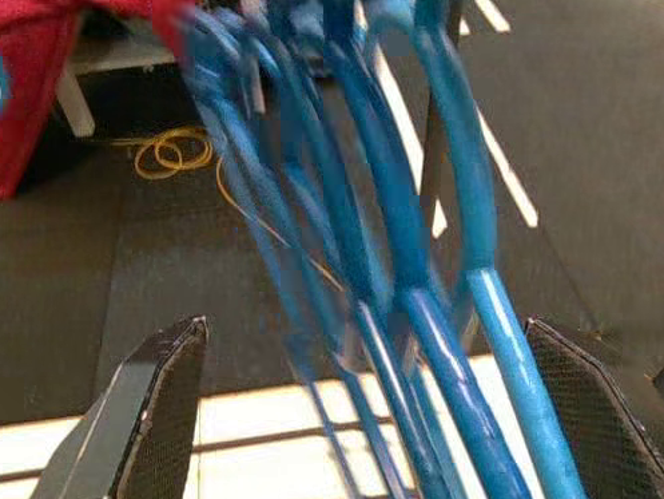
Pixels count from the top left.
Query: What's the camera depth reading for the spot at pixel (656, 402), in mm? Just the number.
Result: 81
Query: Tell me how far into the scene the spot at pixel (565, 466) sits, measured from the camera. In mm, please. Just the number.
Result: 72
Query: Is the spot at pixel (197, 229) farther from the camera than the spot at pixel (261, 364), or is it the other way around?
Result: spot at pixel (197, 229)
Query: Is the spot at pixel (112, 281) more than 2200 mm from where the picture was taken? Answer yes or no.
Result: No
Query: the spot at pixel (71, 308) further than 1900 mm from cam
Answer yes or no.
Result: No
Query: The spot at pixel (258, 393) is less than 1000 mm from camera, true? Answer yes or no.
Result: Yes
